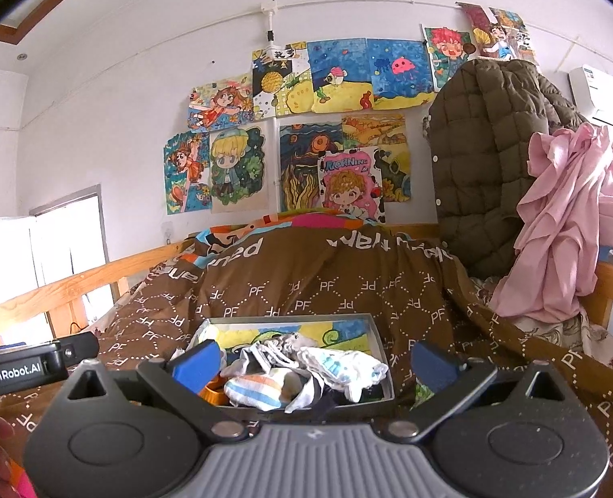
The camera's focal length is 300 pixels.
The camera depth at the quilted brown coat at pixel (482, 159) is 27 inches.
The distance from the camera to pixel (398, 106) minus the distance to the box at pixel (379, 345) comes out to 23 inches.
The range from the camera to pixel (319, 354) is 17 inches.
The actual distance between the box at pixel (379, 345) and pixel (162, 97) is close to 58 inches.
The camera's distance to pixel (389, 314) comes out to 22 inches.
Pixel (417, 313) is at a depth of 22 inches.
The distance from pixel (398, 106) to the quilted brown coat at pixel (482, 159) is 21 inches.
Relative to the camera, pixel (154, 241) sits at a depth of 53 inches.
